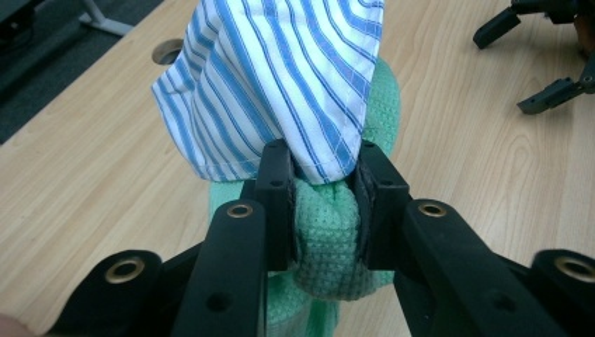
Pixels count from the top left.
| the spot at pixel (268,131)-the spot at pixel (395,194) closer to camera | the spot at pixel (395,194) |
| est. distance the spot at pixel (291,93) to the spot at pixel (395,194) | 0.05 m |
| camera proximity the spot at pixel (347,216) vs the spot at pixel (100,271) | the spot at pixel (100,271) |
| depth margin the spot at pixel (396,302) over the spot at pixel (291,93) | 0.12 m |
| the spot at pixel (79,173) z distance from camera | 0.30 m |
| estimated 3D distance, the spot at pixel (396,302) to the spot at pixel (268,131) | 0.17 m |
